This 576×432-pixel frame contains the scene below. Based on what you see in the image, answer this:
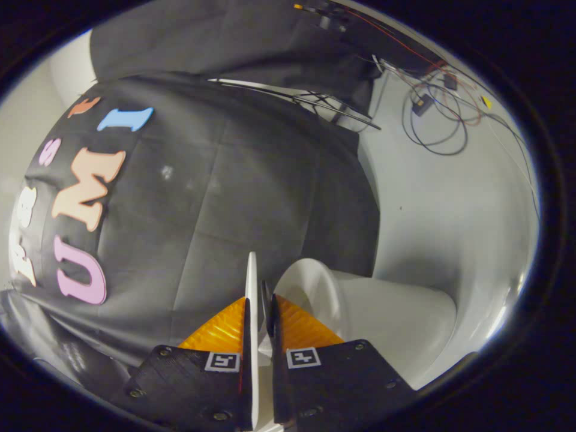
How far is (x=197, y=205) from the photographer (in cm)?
66.3

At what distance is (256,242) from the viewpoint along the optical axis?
70.3 cm

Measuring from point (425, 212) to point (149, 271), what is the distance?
1.016m

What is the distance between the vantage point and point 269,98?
0.925 m

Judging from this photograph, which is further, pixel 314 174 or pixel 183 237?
pixel 314 174

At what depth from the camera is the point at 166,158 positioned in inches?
25.78

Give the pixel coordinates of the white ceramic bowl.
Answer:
(384, 312)

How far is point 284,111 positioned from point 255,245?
31.80 inches

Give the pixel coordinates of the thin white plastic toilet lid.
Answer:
[251,281]

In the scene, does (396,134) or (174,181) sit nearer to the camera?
(174,181)

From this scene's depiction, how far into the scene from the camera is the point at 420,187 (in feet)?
1.992

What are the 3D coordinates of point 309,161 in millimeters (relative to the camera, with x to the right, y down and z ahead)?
(102, -280, 858)

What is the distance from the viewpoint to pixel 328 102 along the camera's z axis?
1.153m

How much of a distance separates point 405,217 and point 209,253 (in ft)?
2.480

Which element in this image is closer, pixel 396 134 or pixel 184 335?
pixel 184 335

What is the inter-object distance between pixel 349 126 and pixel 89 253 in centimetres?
166.7

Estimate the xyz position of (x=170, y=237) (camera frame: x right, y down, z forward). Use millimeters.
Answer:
(-417, 85, 607)

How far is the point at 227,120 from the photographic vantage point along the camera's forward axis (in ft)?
2.500

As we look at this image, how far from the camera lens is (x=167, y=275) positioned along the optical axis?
574mm
